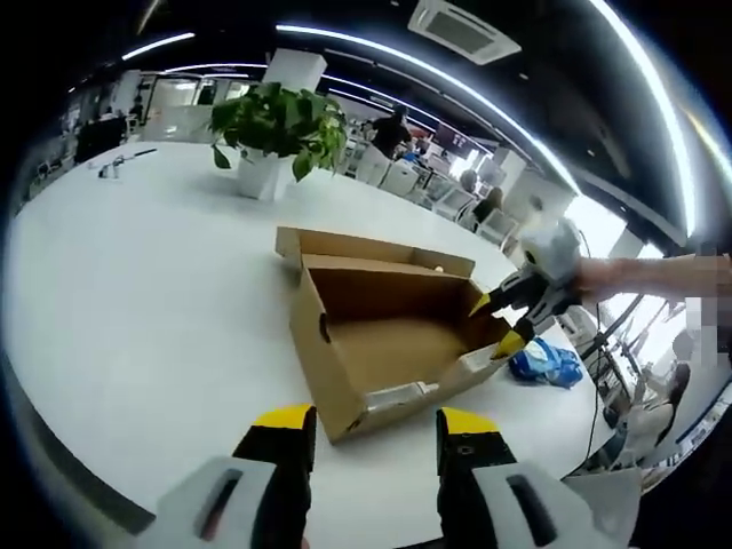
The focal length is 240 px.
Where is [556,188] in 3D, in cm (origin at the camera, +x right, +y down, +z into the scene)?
(388.3, -235.9, 372.4)

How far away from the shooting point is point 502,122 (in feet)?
10.922

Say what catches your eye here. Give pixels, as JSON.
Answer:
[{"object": "table", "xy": [137, 297]}]

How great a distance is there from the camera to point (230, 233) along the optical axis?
14.44 inches

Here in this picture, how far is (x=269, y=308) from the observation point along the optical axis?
0.291 meters

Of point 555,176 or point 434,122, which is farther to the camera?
point 434,122

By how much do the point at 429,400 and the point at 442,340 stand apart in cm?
15.3

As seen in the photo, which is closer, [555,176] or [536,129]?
[536,129]

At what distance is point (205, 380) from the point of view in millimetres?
184

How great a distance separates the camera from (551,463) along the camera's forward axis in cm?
25.6

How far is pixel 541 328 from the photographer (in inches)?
10.10

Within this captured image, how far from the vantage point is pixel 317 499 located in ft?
0.489

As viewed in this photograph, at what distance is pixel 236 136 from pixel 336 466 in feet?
1.856

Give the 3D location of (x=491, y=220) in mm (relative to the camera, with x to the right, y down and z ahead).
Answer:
(1451, -977, 2695)

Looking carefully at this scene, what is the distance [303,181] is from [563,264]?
775mm

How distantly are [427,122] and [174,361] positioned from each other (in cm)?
646.3

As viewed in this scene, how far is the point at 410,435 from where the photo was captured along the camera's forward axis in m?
0.237

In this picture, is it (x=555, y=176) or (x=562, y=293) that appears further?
(x=555, y=176)
